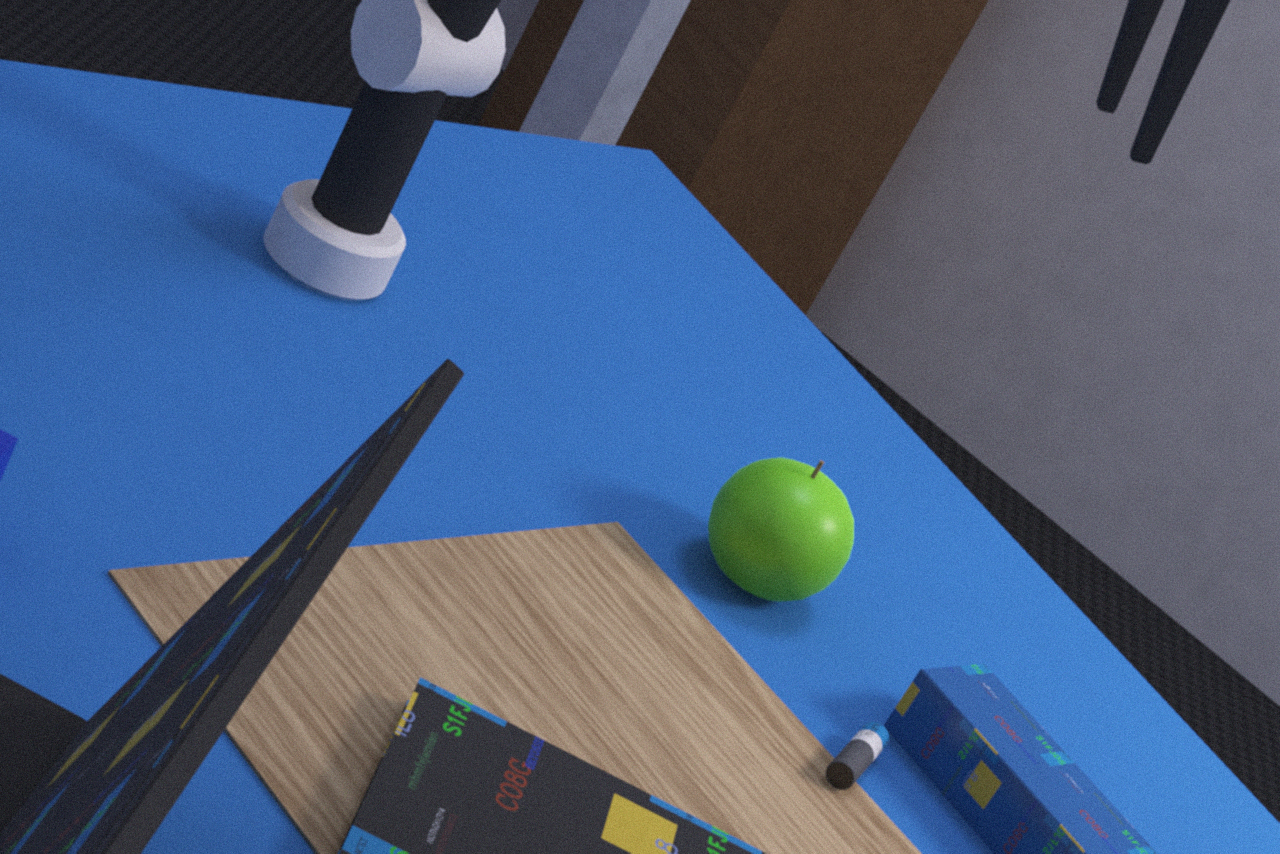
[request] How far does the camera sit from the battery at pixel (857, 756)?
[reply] 1164 millimeters
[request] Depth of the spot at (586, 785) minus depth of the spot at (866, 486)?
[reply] -391 millimeters
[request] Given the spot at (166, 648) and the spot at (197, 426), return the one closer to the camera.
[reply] the spot at (166, 648)
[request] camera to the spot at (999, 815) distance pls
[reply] 1178 millimeters
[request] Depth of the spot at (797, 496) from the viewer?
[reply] 1243 millimeters
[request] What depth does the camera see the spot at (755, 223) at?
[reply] 3664 millimeters
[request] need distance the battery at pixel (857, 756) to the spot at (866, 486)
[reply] 301 millimeters
